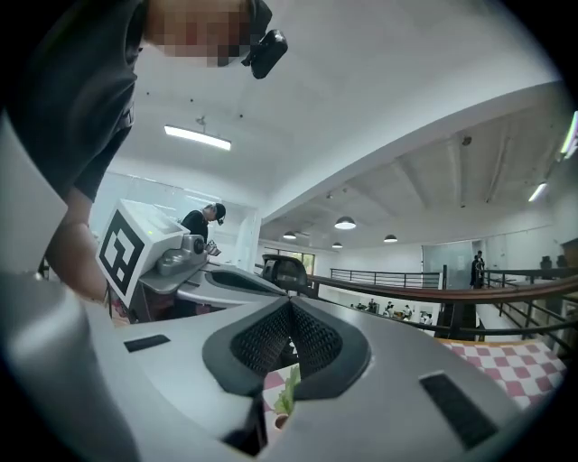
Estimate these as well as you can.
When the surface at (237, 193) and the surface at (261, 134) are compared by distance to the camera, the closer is the surface at (261, 134).
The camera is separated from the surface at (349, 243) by 20.6 feet.
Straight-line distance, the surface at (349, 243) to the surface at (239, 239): 16.5 feet.
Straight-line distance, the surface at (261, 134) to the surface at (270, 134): 0.7 feet.
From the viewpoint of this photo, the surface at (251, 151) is 9.7 feet away.
